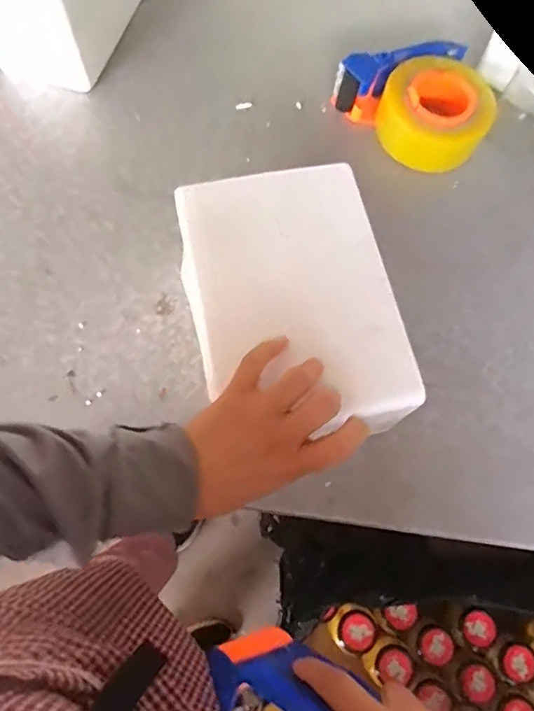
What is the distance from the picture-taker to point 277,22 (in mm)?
644

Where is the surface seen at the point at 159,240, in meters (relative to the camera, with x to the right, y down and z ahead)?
(-0.116, -0.124, 0.546)

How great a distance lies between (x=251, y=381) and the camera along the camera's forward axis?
1.113 ft

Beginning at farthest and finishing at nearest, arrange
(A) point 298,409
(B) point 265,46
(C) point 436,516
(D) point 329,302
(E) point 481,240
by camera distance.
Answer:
(B) point 265,46
(E) point 481,240
(C) point 436,516
(D) point 329,302
(A) point 298,409

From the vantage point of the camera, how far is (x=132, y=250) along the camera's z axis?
0.539 m

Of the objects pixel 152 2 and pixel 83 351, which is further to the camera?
pixel 152 2

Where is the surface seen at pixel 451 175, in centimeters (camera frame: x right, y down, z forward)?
(21.3, -20.8, 58.6)

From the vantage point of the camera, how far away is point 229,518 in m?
1.212

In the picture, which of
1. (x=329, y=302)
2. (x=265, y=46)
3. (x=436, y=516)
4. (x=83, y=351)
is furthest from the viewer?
(x=265, y=46)

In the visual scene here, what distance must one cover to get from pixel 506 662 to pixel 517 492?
2.082 ft

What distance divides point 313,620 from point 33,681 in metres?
0.611

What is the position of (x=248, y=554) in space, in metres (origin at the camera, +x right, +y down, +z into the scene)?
(-0.043, 0.460, 1.174)

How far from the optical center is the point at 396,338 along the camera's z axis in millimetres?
381

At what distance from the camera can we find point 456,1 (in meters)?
0.683

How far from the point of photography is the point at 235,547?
118.7cm

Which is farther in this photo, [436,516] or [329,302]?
[436,516]

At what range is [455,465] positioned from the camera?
0.468 m

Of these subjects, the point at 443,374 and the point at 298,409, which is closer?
the point at 298,409

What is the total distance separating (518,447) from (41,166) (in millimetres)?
576

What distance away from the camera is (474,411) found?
0.487 metres

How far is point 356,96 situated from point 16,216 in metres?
0.398

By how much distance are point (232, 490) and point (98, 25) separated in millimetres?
545

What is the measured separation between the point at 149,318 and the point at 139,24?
0.410 meters
